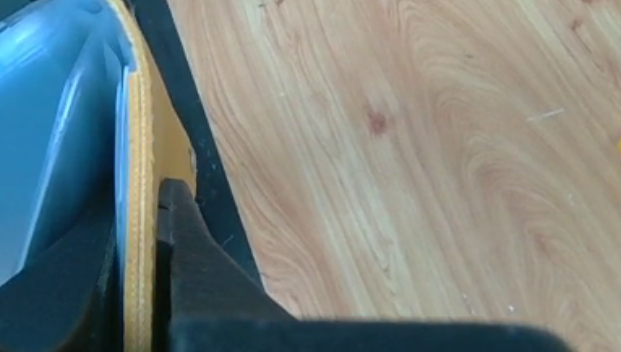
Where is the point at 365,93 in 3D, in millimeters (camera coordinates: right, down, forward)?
(37, -60, 509)

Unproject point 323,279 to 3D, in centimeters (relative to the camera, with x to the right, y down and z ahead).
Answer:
(0.6, 6.7, 47.9)

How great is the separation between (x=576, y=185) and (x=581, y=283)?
5.8cm

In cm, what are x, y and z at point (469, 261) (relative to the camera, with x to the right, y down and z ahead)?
(9.5, 5.1, 46.2)

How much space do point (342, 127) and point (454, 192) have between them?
0.285ft

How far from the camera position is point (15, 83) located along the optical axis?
4.16 inches

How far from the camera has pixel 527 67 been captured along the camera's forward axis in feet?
1.593

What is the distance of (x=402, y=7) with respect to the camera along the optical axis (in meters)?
0.520

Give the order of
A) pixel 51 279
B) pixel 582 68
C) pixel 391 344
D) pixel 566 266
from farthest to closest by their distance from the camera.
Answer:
pixel 582 68, pixel 566 266, pixel 51 279, pixel 391 344

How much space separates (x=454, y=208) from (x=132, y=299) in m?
0.400

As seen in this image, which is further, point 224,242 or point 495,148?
point 224,242

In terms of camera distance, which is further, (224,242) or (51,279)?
(224,242)

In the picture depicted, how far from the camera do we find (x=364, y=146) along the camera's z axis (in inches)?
19.61

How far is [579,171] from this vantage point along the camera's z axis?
461 millimetres

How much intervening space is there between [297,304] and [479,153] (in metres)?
0.154

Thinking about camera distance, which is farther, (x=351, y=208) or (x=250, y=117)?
(x=250, y=117)

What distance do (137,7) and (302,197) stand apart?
0.239 meters

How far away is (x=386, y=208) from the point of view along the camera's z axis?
0.483m

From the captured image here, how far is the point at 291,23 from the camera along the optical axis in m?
0.540

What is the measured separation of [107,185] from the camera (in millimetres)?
122

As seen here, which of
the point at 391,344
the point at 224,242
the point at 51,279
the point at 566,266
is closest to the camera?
the point at 391,344

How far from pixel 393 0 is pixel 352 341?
20.09 inches

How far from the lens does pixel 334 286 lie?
18.79 inches
